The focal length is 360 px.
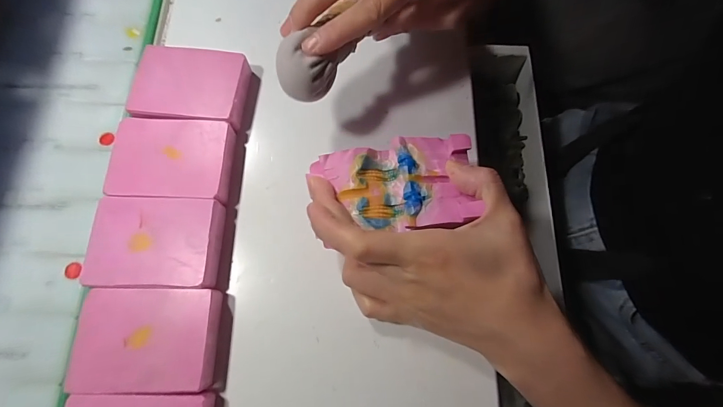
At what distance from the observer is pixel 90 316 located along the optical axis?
0.217 meters

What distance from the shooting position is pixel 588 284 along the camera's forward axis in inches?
13.44

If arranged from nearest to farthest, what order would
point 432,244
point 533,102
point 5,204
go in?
point 432,244 < point 5,204 < point 533,102

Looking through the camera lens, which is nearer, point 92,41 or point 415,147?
point 415,147

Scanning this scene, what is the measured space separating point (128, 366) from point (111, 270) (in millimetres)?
59

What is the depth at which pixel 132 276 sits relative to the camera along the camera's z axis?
225 mm

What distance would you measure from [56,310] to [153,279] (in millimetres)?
67

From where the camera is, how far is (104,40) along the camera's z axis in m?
0.292

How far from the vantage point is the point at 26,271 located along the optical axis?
0.236 meters

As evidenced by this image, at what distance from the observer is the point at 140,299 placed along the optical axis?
221mm

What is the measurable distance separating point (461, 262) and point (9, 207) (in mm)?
304

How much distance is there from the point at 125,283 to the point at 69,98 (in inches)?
6.35

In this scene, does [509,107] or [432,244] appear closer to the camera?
[432,244]

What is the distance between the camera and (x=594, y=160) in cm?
34.6

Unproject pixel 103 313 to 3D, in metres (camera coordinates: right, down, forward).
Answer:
(-0.156, 0.067, 0.217)

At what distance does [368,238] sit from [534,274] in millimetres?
91

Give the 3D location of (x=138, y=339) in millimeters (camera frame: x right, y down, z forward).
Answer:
(-133, 81, 215)

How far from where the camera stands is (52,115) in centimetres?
27.1

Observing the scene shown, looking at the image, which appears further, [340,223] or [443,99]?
[443,99]

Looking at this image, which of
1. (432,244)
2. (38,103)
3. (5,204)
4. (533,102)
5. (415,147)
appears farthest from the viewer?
(533,102)

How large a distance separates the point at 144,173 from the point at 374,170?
0.514 feet

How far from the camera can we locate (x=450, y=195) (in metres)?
0.215

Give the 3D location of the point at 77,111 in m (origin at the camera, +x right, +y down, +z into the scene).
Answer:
(-0.215, -0.070, 0.273)
